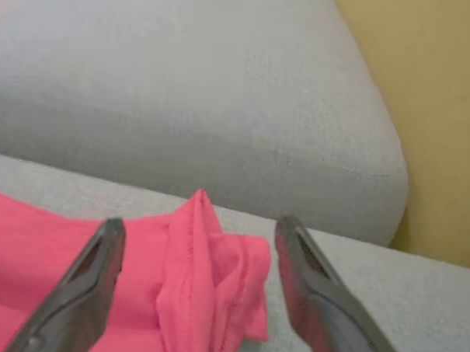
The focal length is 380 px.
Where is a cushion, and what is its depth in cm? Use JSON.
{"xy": [171, 80], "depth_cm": 42.8}
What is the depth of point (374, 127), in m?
0.47
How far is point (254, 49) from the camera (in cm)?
51.2
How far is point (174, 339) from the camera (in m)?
0.15
